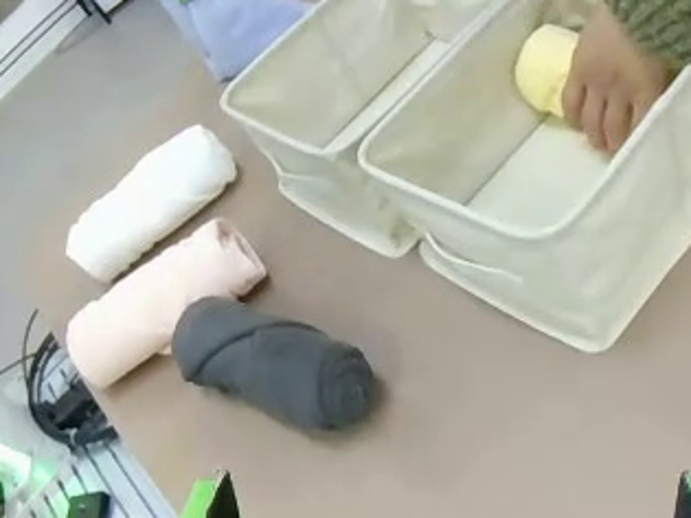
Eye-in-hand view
Depth comparison of the surface at (663, 462) and the surface at (12, 218): the farther is the surface at (12, 218).
The segment joining the surface at (431, 372) and the surface at (143, 207) has a length of 422 millimeters.
The camera is separated from the surface at (143, 207) by 901 millimeters.
